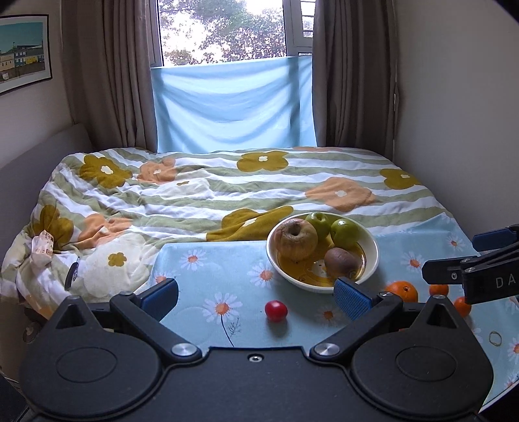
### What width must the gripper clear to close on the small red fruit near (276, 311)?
Somewhere near 0.032 m.

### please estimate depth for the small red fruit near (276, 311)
I'd say 0.320 m.

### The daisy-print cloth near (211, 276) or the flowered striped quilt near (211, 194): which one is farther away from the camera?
My answer is the flowered striped quilt.

